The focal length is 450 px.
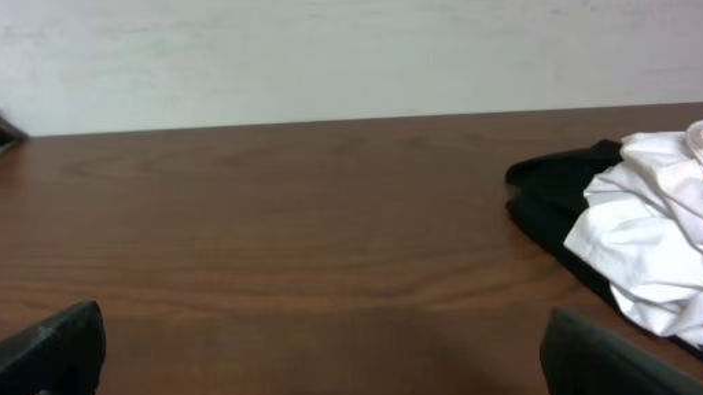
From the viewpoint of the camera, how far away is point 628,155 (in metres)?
0.33

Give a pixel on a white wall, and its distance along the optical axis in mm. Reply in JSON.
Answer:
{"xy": [327, 15], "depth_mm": 539}

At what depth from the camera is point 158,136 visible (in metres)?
0.59

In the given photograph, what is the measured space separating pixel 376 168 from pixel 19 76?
1.623ft

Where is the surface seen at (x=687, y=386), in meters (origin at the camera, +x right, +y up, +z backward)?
(0.048, -0.027, -0.067)

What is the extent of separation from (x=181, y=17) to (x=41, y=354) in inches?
21.54

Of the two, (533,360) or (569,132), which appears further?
(569,132)

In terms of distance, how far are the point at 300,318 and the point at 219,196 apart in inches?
7.53

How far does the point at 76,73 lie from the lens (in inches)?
22.15

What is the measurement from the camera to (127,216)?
435 mm

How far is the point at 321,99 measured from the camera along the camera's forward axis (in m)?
0.59

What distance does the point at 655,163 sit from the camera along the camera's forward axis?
1.029 ft

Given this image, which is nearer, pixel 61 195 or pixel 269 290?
pixel 269 290

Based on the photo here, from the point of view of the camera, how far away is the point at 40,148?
22.62 inches

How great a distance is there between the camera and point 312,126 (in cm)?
59.7

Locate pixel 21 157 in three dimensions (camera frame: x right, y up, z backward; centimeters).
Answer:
(-43.7, 5.3, -55.7)

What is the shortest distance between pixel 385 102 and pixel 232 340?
0.39 metres

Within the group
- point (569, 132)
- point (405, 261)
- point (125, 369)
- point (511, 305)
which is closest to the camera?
point (125, 369)
